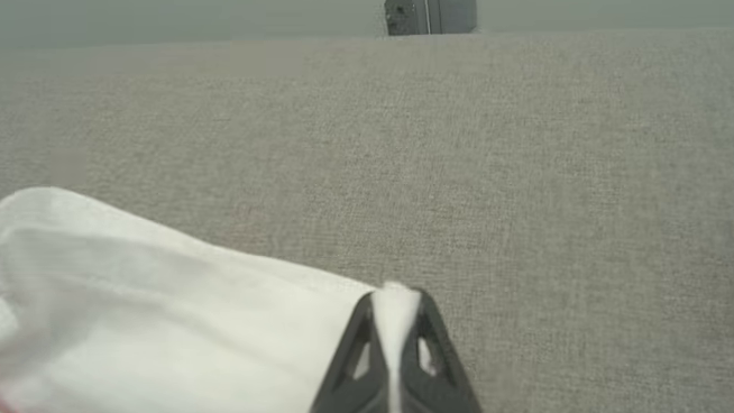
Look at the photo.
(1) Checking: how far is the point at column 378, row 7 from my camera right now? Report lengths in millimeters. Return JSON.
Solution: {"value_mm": 665}
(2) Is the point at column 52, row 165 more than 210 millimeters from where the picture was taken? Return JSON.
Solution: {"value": true}
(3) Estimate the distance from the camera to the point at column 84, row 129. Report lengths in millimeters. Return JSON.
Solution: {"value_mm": 326}
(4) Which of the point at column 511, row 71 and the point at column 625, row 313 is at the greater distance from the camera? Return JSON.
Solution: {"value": "point at column 511, row 71"}
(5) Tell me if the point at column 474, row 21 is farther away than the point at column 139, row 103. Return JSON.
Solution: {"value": true}
